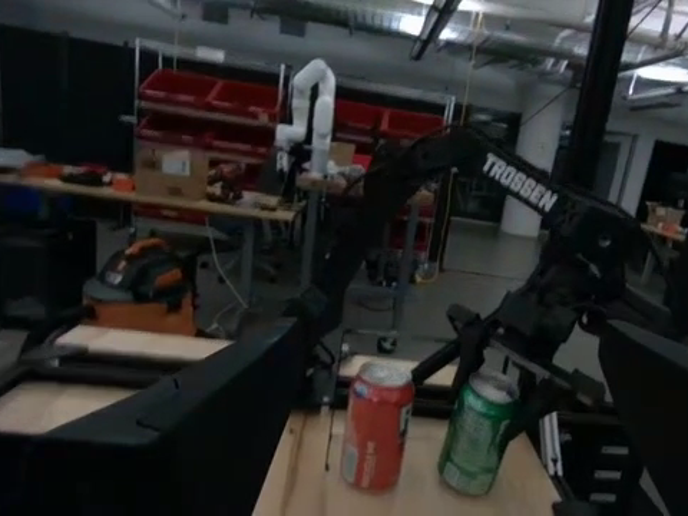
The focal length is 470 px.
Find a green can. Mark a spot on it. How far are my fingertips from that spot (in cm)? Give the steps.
Where the fingertips would meet: at (457, 343), depth ≈ 11.0 cm
Green can: at (478, 430), depth ≈ 46.9 cm
Forward = object depth - fingertip depth = 46.9 - 11.0 = 35.9 cm
Right of the fingertips ≈ 5.4 cm
Down from the fingertips ≈ 15.1 cm
Distance = √(forward² + right² + down²) = √(35.9² + 5.4² + 15.1²) = 39.3 cm
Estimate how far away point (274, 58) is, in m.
4.88
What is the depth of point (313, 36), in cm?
489.2
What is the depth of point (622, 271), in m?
0.48
